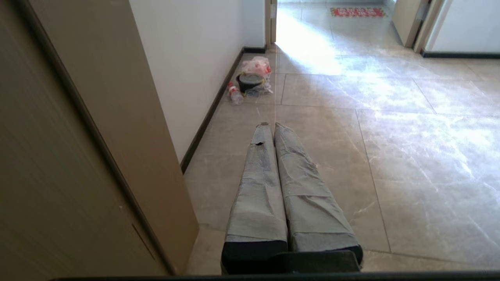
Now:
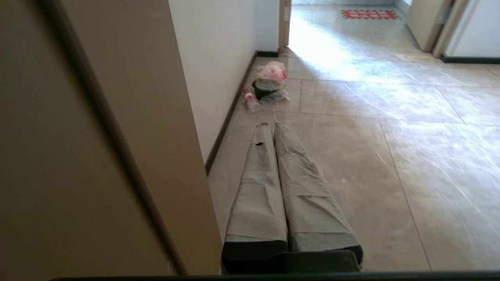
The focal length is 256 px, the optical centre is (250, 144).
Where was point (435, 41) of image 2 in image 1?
[415, 37]
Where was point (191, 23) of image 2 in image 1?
[169, 17]
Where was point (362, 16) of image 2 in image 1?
[350, 14]
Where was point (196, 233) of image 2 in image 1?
[165, 202]
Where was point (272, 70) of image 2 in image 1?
[256, 65]
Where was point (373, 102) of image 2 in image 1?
[352, 94]
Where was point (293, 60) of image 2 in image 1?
[279, 56]
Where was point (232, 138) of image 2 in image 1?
[215, 129]
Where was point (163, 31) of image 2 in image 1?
[122, 19]
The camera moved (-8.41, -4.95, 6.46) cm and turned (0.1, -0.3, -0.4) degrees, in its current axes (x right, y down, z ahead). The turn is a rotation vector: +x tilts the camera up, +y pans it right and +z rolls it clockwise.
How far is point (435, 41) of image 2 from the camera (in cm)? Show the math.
In image 1: (415, 37)
Lens distortion: small
With the camera's turn undone = (415, 37) rotated by (-0.1, 0.3, 0.4) degrees = (418, 38)
Disparity in x = 418 - 435 = -17 px
Pixels from centre = 418 - 250 = 168 px
Depth = (focal length * move right - pixels from centre * move ahead) / disparity = (256 * (-8.41) - 168 * 6.46) / (-17) = (-2152.96 - 1085.28) / (-17) = -3238.24 / (-17) = 190.5 cm
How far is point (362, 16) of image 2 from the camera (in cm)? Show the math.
In image 1: (350, 14)
Lens distortion: small
With the camera's turn undone = (350, 14) rotated by (-0.1, 0.3, 0.4) degrees = (352, 15)
Disparity in x = 352 - 362 = -10 px
Pixels from centre = 352 - 250 = 102 px
Depth = (focal length * move right - pixels from centre * move ahead) / disparity = (256 * (-8.41) - 102 * 6.46) / (-10) = (-2152.96 - 658.92) / (-10) = -2811.88 / (-10) = 281.2 cm
